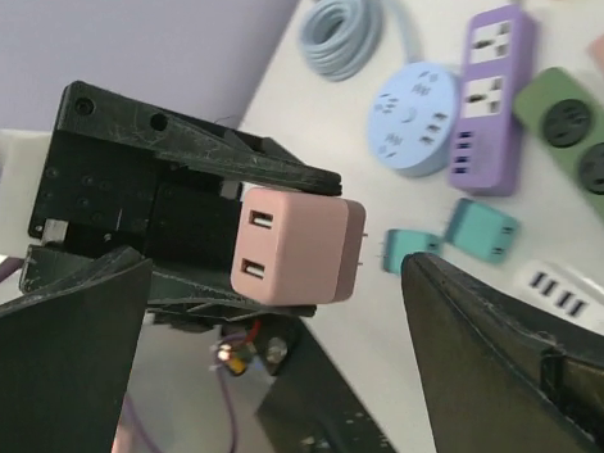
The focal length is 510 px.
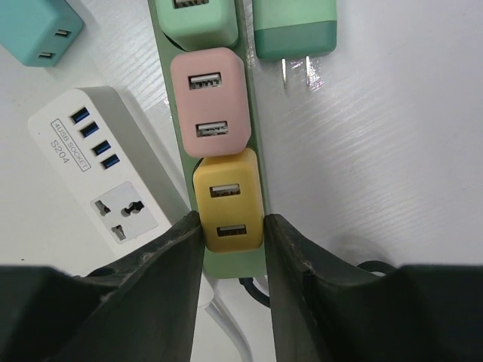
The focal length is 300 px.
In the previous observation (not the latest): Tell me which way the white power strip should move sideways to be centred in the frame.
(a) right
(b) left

(b)

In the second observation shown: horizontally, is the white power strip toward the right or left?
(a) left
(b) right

(a)

